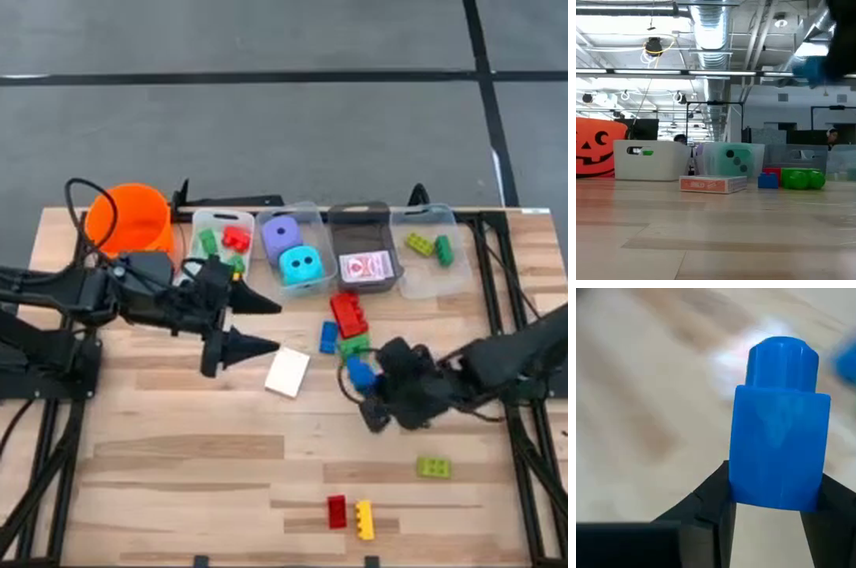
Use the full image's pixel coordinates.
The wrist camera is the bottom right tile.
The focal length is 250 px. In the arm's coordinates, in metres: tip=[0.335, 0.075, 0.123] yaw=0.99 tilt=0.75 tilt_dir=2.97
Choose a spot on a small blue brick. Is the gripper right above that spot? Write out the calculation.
Small blue brick: at (781, 432)
Spot straight below the gripper: (768, 472)
Gap right in the picture ≈ 0.012 m
Gap up in the picture ≈ 0.009 m
Picture right, in the arm's axes = (cos(yaw), sin(yaw)) = (cos(0.99), sin(0.99)) = (0.549, 0.836)
Picture up, in the arm's axes = (-sin(yaw), cos(yaw)) = (-0.836, 0.549)
Move = gap right · picture right + gap up · picture up = 0.012 · (0.549, 0.836) + 0.009 · (-0.836, 0.549) = (-0.001, 0.015) m
New position = tip + move = (0.335, 0.075) + (-0.001, 0.015) = (0.334, 0.090) m
Distance to move = √((-0.001)² + 0.015²) = 0.015 m
Lined up (within 0.02 m)? 0.015 < 0.02, so yes
